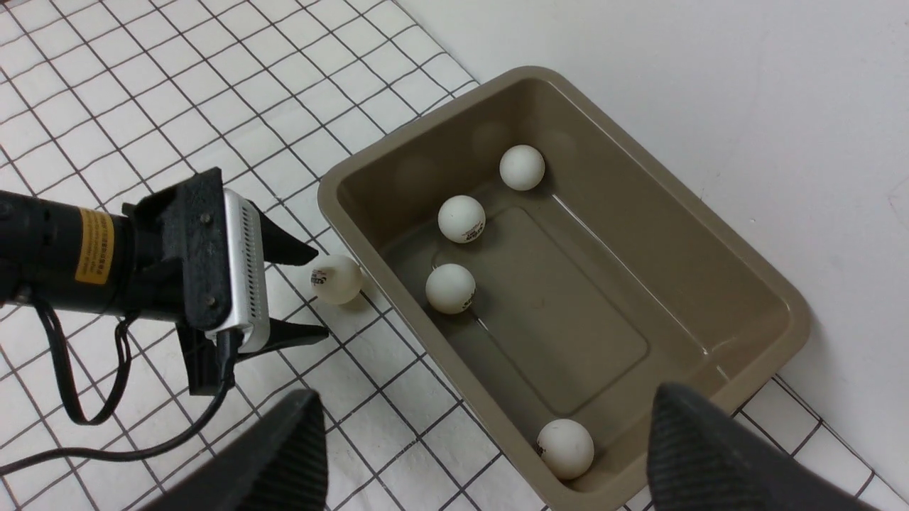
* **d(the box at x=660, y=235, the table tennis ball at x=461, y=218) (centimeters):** 16
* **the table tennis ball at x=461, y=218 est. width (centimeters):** 4
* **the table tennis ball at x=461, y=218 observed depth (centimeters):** 53
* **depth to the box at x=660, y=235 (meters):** 0.51
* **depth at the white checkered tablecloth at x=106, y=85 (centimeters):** 64
